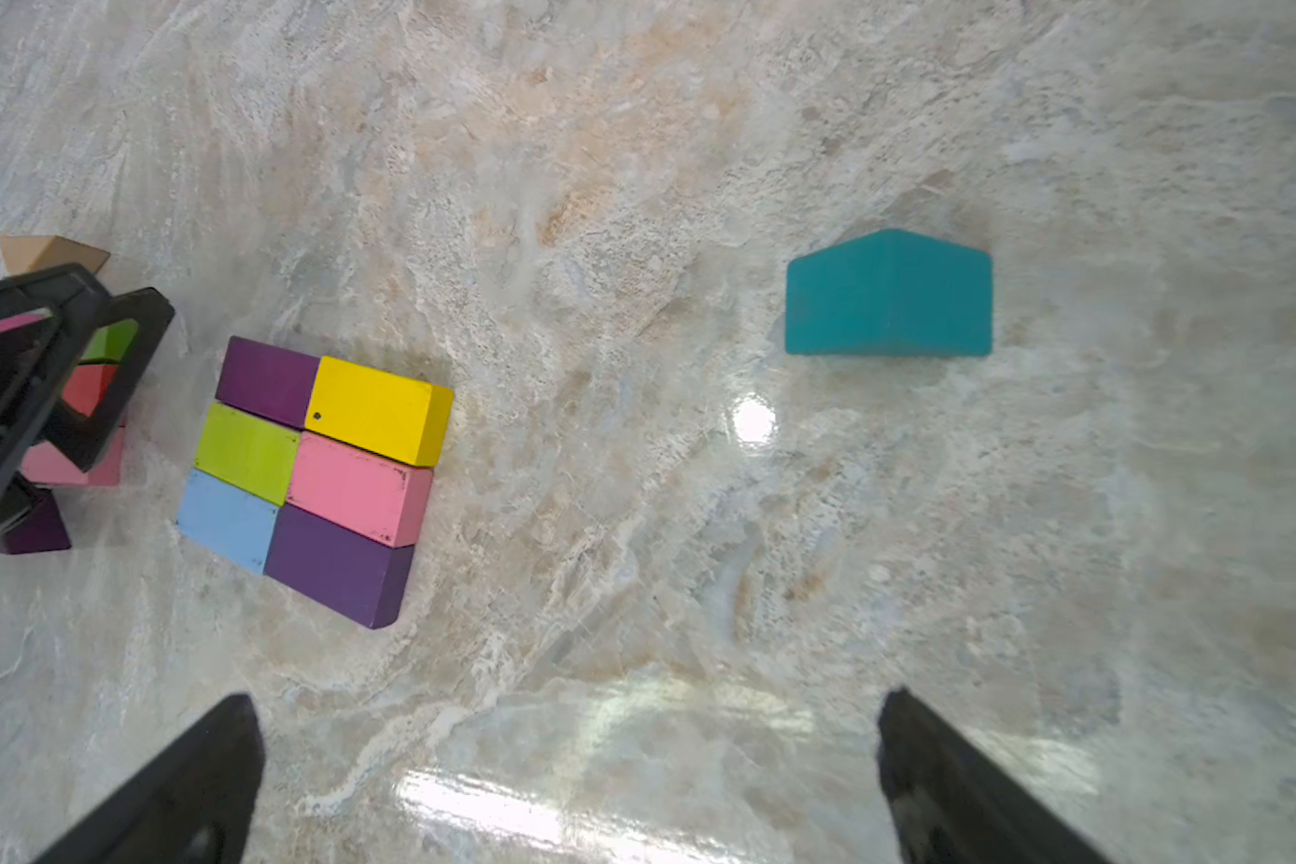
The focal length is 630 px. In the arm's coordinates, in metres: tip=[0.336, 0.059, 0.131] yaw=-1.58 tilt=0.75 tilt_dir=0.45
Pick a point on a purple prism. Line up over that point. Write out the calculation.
Purple prism: at (329, 561)
Going straight down, the gripper lands at: (723, 609)
Offset right in the picture ≈ -0.154 m
Offset up in the picture ≈ 0.010 m
Picture right, in the arm's axes = (cos(yaw), sin(yaw)) = (cos(-1.58), sin(-1.58)) = (-0.009, -1.000)
Picture up, in the arm's axes = (-sin(yaw), cos(yaw)) = (1.000, -0.009)
Move = offset right × picture right + offset up × picture up = -0.154 × (-0.009, -1.000) + 0.010 × (1.000, -0.009) = (0.011, 0.154) m
Target = tip + move = (0.336, 0.059) + (0.011, 0.154) = (0.347, 0.213) m
Distance to move = √(0.011² + 0.154²) = 0.154 m
Already lined up (within 0.02 m)? 0.154 ≥ 0.02, so no
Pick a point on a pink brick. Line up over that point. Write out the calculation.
Pink brick: at (353, 488)
Going straight down, the gripper lands at: (723, 609)
Offset right in the picture ≈ -0.143 m
Offset up in the picture ≈ 0.037 m
Picture right, in the arm's axes = (cos(yaw), sin(yaw)) = (cos(-1.58), sin(-1.58)) = (-0.009, -1.000)
Picture up, in the arm's axes = (-sin(yaw), cos(yaw)) = (1.000, -0.009)
Move = offset right × picture right + offset up × picture up = -0.143 × (-0.009, -1.000) + 0.037 × (1.000, -0.009) = (0.038, 0.143) m
Target = tip + move = (0.336, 0.059) + (0.038, 0.143) = (0.374, 0.202) m
Distance to move = √(0.038² + 0.143²) = 0.148 m
Already lined up (within 0.02 m)? 0.148 ≥ 0.02, so no
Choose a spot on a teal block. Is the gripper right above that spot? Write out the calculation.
Teal block: at (894, 292)
Going straight down, the gripper lands at: (723, 609)
Offset right in the picture ≈ 0.055 m
Offset up in the picture ≈ 0.086 m
Picture right, in the arm's axes = (cos(yaw), sin(yaw)) = (cos(-1.58), sin(-1.58)) = (-0.009, -1.000)
Picture up, in the arm's axes = (-sin(yaw), cos(yaw)) = (1.000, -0.009)
Move = offset right × picture right + offset up × picture up = 0.055 × (-0.009, -1.000) + 0.086 × (1.000, -0.009) = (0.086, -0.056) m
Target = tip + move = (0.336, 0.059) + (0.086, -0.056) = (0.422, 0.003) m
Distance to move = √(0.086² + (-0.056)²) = 0.103 m
Lined up (within 0.02 m)? 0.103 ≥ 0.02, so no
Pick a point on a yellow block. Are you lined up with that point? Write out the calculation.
Yellow block: at (372, 409)
Going straight down, the gripper lands at: (723, 609)
Offset right in the picture ≈ -0.136 m
Offset up in the picture ≈ 0.066 m
Picture right, in the arm's axes = (cos(yaw), sin(yaw)) = (cos(-1.58), sin(-1.58)) = (-0.009, -1.000)
Picture up, in the arm's axes = (-sin(yaw), cos(yaw)) = (1.000, -0.009)
Move = offset right × picture right + offset up × picture up = -0.136 × (-0.009, -1.000) + 0.066 × (1.000, -0.009) = (0.067, 0.135) m
Target = tip + move = (0.336, 0.059) + (0.067, 0.135) = (0.403, 0.194) m
Distance to move = √(0.067² + 0.135²) = 0.151 m
Lined up (within 0.02 m)? 0.151 ≥ 0.02, so no
